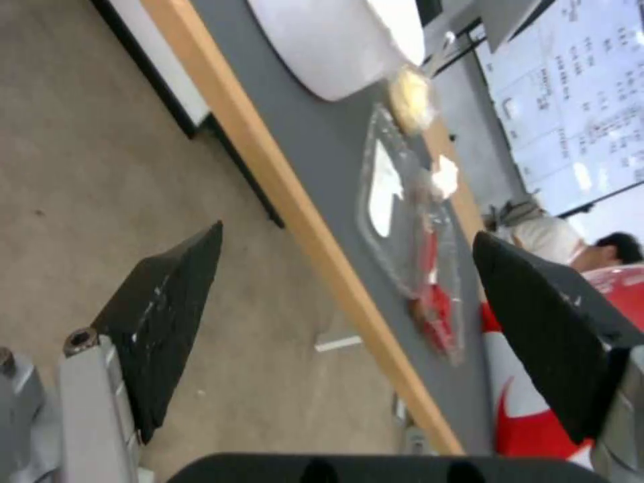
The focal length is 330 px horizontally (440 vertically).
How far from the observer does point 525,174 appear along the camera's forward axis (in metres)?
3.119

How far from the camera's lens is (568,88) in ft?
8.735

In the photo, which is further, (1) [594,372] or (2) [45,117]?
(2) [45,117]

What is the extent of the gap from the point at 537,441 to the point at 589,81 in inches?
121.11

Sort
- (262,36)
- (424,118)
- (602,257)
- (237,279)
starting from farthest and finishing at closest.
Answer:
(602,257)
(237,279)
(424,118)
(262,36)

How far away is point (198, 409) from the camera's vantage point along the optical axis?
855 millimetres

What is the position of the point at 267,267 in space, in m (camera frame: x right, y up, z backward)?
(-0.196, -0.064, -1.226)

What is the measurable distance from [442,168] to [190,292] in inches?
21.15

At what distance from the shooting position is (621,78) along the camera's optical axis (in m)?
2.508

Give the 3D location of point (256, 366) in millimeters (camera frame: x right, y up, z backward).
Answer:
(-204, -294, -1050)

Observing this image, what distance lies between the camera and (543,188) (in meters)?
3.161

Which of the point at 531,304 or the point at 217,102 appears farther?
the point at 217,102

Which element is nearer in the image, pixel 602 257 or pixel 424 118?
pixel 424 118

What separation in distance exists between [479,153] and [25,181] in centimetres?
351.2

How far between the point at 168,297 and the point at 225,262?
1015 millimetres

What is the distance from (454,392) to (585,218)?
3.497 m

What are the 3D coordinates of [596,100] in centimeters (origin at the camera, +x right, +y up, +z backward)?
(226.8, 88.7, -264.4)

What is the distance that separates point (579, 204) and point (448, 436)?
3.703m

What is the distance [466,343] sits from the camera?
0.506m

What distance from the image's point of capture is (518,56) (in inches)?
103.77

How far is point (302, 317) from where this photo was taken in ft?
4.252

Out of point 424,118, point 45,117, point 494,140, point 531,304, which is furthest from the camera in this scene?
point 494,140

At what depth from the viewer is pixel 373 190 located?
0.375 meters
